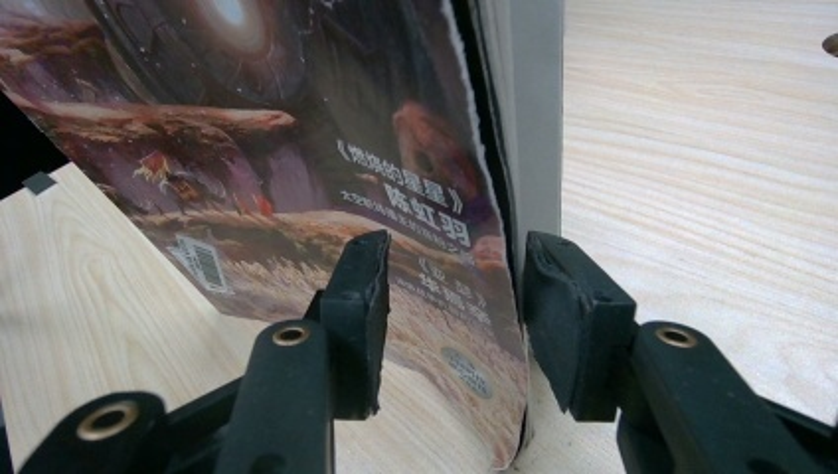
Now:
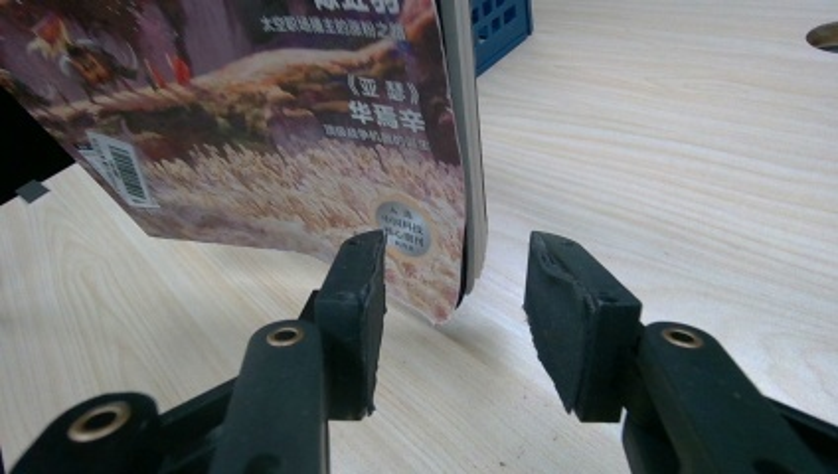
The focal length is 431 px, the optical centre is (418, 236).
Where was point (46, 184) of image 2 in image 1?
[53, 176]
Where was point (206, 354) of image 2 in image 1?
[216, 351]
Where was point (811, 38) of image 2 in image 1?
[827, 46]
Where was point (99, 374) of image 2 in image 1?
[108, 369]
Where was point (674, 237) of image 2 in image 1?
[690, 244]
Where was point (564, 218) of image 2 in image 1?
[577, 221]
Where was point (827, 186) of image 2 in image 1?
out of view
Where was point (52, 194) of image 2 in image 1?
[59, 186]
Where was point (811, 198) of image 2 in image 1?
[828, 207]
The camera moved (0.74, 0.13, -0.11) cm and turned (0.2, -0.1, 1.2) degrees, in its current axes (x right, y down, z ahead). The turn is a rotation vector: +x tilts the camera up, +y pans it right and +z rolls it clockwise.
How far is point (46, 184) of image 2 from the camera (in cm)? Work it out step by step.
Match in image 1: (53, 176)
Lens distortion: small
With the camera's turn undone = (53, 176) rotated by (-0.2, 0.1, -1.2) degrees = (53, 185)
Parallax in x = 53 - 46 = 7 px, too small to triangulate
Depth: about 41.7 cm
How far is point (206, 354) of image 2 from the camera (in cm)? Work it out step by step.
Match in image 1: (216, 351)
Lens distortion: small
With the camera's turn undone = (216, 351) rotated by (-0.2, 0.1, -1.2) degrees = (219, 357)
Parallax in x = 219 - 206 = 13 px
Pixels from centre = 219 - 418 = -199 px
Depth = (focal length * move right - pixels from centre * move ahead) / parallax = (431 * 0.74 - (-199) * (-0.11)) / 13 = (318.94 - 21.89) / 13 = 297.05 / 13 = 22.9 cm
